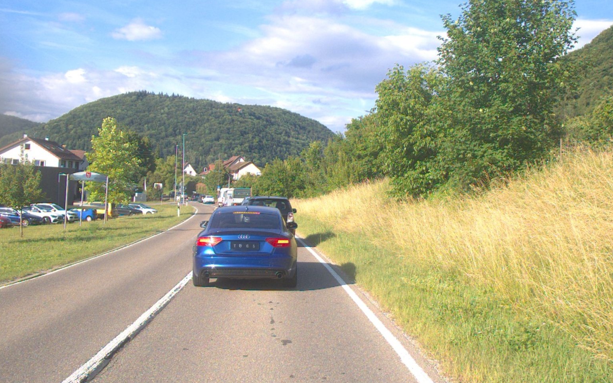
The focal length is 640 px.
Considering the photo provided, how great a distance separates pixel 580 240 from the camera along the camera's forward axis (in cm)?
913

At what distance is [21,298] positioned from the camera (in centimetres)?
964

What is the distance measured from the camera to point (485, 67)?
64.6 feet

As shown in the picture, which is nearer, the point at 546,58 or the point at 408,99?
the point at 546,58

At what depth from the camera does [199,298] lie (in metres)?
9.92

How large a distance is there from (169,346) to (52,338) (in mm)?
1339

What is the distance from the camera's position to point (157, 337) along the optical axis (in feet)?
23.1

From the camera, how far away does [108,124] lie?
170 feet

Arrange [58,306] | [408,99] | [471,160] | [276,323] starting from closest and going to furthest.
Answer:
1. [276,323]
2. [58,306]
3. [471,160]
4. [408,99]

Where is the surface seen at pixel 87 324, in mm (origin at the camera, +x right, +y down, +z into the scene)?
(-2661, 1544, 7801)

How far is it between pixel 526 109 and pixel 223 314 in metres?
16.3

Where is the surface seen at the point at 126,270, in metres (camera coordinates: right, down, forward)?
(-3.76, 1.58, 13.40)

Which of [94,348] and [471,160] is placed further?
[471,160]

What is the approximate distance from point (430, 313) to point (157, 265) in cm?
815

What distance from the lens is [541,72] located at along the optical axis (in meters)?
20.9

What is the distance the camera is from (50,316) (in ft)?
27.0

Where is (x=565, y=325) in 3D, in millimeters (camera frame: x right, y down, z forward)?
(2735, 1349, 6707)

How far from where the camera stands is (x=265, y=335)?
733cm

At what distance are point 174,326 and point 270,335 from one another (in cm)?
125

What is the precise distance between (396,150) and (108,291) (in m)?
19.5

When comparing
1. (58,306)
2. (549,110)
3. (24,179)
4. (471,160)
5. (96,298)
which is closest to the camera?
(58,306)

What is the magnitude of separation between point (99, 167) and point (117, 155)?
1.82 m

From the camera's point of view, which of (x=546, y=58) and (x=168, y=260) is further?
(x=546, y=58)
